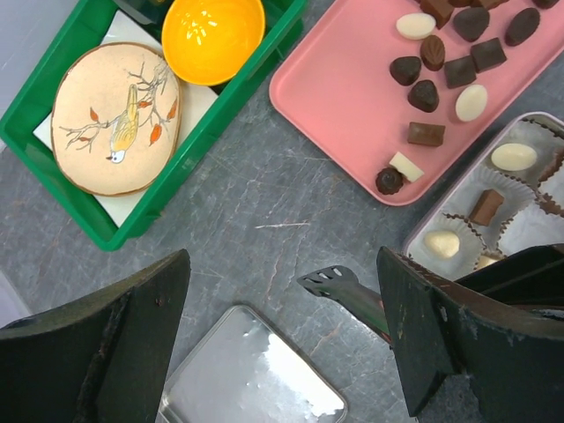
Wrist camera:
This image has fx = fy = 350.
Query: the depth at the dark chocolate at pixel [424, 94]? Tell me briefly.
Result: Close to 361 millimeters.
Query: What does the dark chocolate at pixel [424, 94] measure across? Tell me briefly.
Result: Maybe 31 millimeters.
